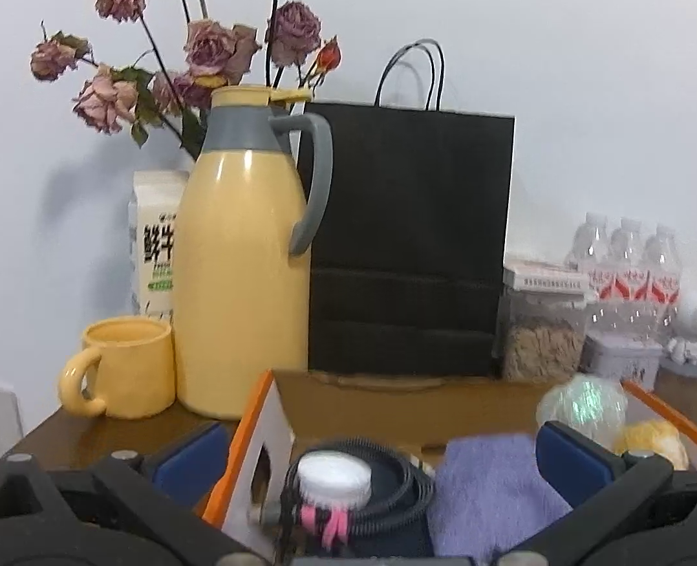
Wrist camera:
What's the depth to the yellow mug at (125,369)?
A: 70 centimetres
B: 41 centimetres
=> B
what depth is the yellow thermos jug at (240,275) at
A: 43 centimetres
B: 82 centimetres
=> A
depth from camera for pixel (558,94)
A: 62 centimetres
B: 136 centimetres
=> A
